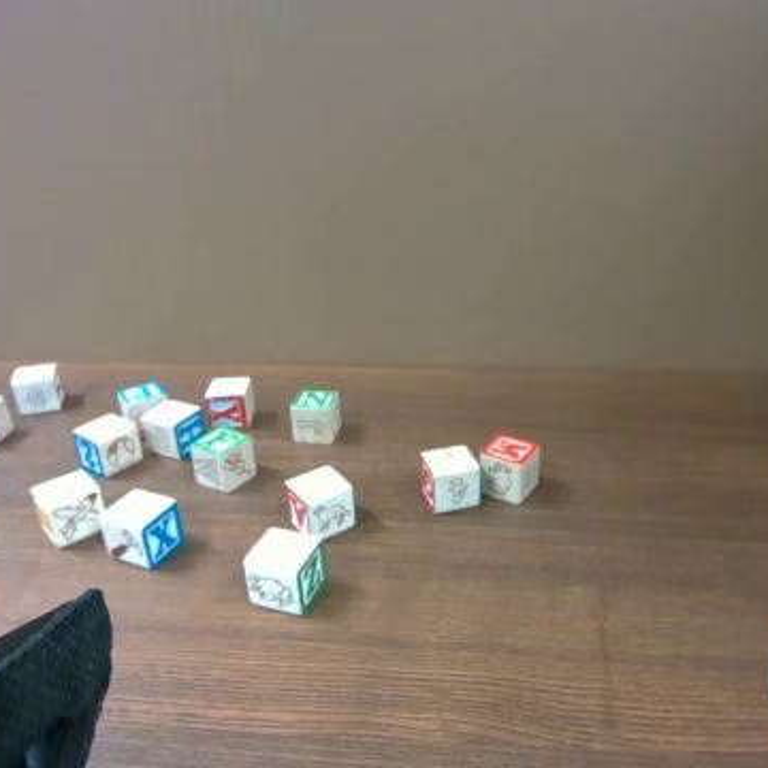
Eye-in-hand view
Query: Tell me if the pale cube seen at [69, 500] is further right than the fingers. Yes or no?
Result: no
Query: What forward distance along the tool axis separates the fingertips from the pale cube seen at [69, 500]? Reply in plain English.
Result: The forward offset of the pale cube seen at [69, 500] from the gripper's fingertips along the approach axis is 25.7 centimeters.
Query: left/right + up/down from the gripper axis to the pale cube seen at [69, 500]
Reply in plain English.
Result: The sideways and vertical offset from the gripper's axis to the pale cube seen at [69, 500] is 21.6 centimeters left and 15.4 centimeters down.
